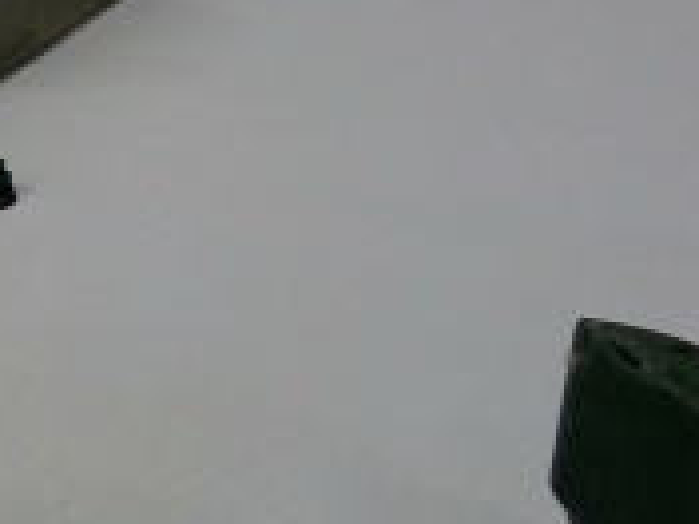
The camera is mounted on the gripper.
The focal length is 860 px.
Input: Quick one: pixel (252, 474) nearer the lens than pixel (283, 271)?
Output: yes
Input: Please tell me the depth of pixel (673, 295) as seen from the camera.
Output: 216 millimeters
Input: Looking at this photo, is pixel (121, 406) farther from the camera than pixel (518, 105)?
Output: no
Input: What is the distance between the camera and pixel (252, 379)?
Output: 189 millimeters
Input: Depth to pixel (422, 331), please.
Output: 204 millimeters
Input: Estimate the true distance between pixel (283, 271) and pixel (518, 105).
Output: 111 millimeters
